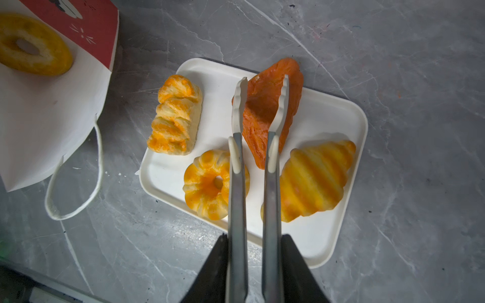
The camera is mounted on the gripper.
Going by the picture alone, is the croissant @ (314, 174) up or down from the white tray @ (329, 117)? One word. down
Is the gripper to the left or right of the croissant in the image? left
Lateral alignment with the white tray @ (329, 117): which direction should the gripper move? right
do the fingertips overshoot the croissant when the gripper goes 70 mm forward? Return a boolean. false
